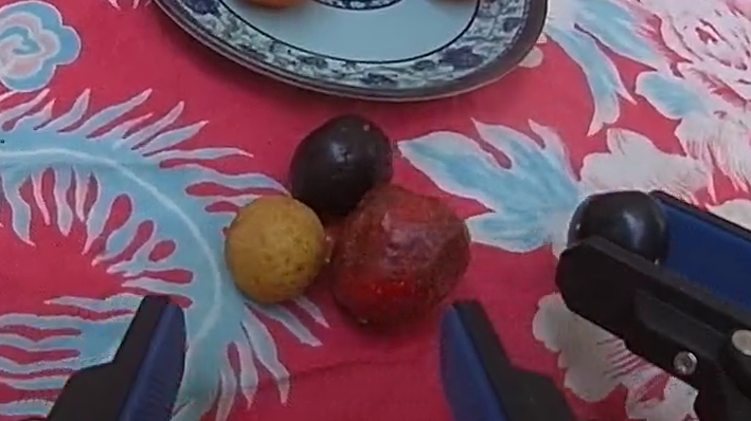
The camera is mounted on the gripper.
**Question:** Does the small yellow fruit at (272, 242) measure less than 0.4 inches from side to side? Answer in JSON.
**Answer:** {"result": false}

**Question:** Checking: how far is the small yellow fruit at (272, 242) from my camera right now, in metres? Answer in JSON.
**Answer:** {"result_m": 0.142}

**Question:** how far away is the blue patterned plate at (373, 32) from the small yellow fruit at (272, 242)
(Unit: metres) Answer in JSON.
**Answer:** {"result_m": 0.091}

